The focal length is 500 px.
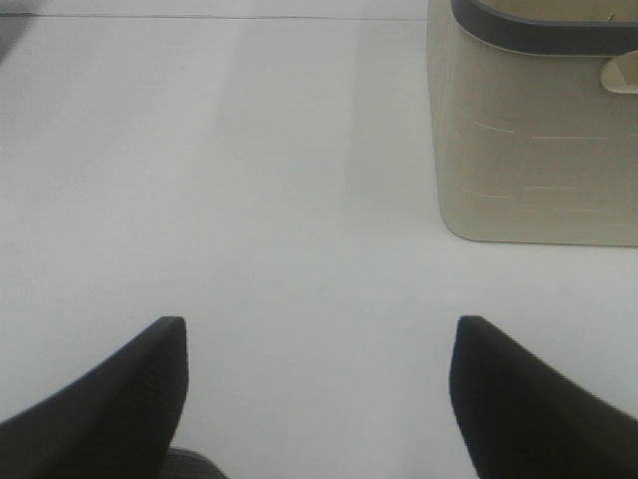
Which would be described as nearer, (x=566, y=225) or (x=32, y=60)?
(x=566, y=225)

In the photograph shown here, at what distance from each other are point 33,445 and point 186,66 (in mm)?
621

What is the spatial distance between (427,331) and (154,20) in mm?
591

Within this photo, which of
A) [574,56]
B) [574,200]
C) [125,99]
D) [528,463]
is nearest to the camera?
[528,463]

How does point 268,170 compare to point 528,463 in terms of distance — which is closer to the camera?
point 528,463

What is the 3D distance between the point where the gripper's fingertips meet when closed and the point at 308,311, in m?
0.274

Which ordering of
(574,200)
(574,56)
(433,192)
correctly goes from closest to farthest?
(574,56) → (574,200) → (433,192)

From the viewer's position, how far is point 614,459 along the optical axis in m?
0.064

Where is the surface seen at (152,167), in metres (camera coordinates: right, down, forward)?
(-0.170, -0.056, 0.508)

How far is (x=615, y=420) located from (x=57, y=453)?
3.10 inches

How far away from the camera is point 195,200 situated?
1.564 ft

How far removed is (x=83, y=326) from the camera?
1.285 ft

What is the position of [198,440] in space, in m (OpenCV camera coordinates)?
(-0.079, 0.143, 0.329)

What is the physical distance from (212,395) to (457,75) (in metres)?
0.271

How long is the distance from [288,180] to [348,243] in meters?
0.099

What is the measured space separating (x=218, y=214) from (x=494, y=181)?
244 mm

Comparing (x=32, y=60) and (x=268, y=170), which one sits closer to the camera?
(x=268, y=170)

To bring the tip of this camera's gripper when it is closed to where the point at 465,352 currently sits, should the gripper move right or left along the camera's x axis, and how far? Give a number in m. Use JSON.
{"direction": "right", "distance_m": 0.032}

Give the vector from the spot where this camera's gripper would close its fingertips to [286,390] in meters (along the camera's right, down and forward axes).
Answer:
(-0.023, 0.086, 0.229)

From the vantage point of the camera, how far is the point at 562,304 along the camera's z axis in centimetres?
38.6

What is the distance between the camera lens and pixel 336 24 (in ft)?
2.255

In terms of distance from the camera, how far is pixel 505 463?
3.66 inches

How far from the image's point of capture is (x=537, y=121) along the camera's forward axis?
1.047ft

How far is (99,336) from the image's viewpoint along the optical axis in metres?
0.385

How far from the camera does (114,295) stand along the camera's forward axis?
0.410 m

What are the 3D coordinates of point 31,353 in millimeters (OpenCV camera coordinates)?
(-216, 98, 378)

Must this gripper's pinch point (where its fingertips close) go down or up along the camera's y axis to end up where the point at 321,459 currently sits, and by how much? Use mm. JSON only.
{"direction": "down", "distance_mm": 119}
